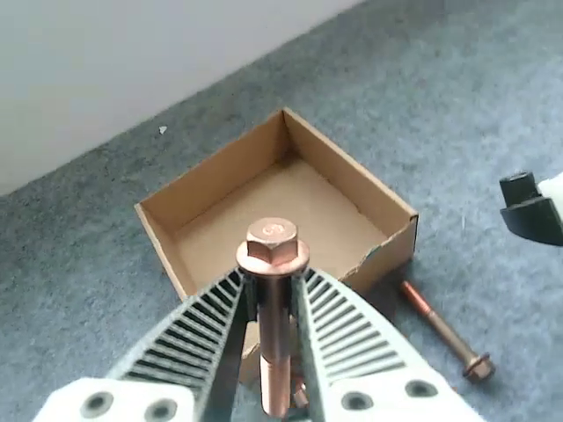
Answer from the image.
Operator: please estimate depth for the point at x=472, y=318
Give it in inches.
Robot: approx. 10 in
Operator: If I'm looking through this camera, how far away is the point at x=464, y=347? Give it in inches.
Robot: approx. 10 in
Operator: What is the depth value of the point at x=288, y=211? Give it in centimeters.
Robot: approx. 34 cm
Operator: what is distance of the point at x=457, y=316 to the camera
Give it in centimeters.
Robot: approx. 27 cm
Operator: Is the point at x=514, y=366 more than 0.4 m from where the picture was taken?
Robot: no
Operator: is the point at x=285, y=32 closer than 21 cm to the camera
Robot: no
